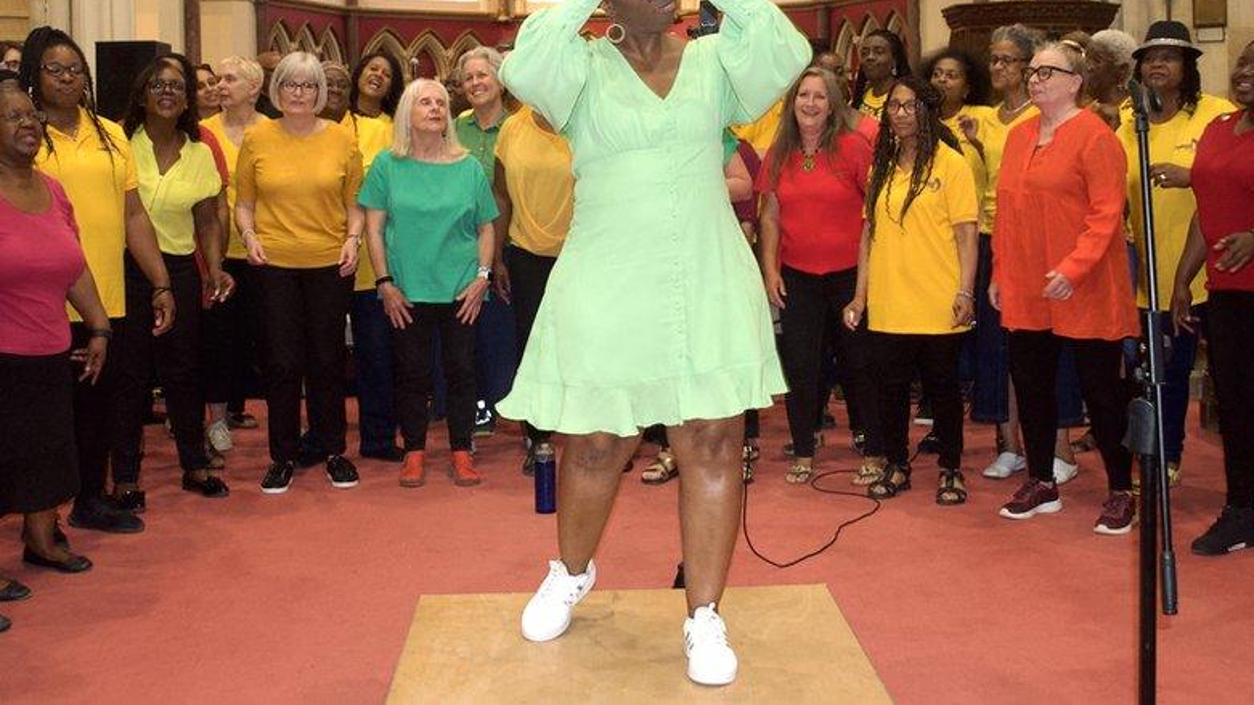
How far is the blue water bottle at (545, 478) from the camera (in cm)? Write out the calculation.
Endpoints: (544, 441), (544, 515)
Actual span ≈ 23.8 cm
Span in the image = 515 - 441 = 74 px
Focal length ≈ 1630 px
Distance from the camera = focal length * actual span / span in the image = 1630 * 23.8 / 74 = 524.2 cm
